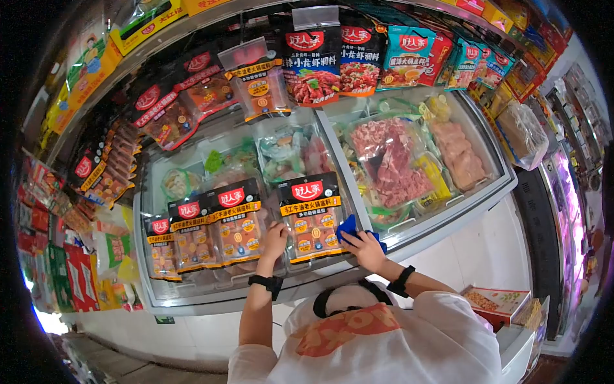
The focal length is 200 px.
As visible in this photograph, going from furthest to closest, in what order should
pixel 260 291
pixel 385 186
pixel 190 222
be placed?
1. pixel 385 186
2. pixel 190 222
3. pixel 260 291

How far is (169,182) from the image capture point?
2.742 feet

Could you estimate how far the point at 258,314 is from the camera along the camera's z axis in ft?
1.190

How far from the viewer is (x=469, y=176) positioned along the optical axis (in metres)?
0.778

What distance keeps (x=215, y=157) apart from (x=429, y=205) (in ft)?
3.523

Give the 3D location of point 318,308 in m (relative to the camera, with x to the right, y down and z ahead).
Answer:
(0.025, 0.267, 0.399)

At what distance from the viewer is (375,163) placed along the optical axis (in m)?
0.811

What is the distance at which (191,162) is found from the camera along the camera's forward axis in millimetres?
847

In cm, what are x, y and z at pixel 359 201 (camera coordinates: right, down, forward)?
(16.4, 3.0, 61.5)

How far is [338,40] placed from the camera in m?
0.384

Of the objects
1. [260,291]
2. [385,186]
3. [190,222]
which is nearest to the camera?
[260,291]

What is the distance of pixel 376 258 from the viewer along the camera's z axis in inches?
18.69

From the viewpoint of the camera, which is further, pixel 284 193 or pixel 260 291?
pixel 284 193

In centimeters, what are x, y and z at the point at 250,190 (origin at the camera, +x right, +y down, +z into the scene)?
(-18.0, -0.6, 61.5)

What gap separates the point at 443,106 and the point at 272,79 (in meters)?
1.017

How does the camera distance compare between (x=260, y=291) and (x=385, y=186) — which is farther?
(x=385, y=186)

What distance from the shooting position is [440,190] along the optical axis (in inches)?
28.69

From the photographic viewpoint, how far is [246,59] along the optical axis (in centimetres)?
31.0

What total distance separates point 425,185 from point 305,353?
746mm

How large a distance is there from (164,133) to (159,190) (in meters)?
0.462

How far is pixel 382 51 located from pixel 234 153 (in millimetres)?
835

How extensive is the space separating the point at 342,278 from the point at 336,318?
0.277m

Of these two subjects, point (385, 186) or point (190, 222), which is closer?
point (190, 222)
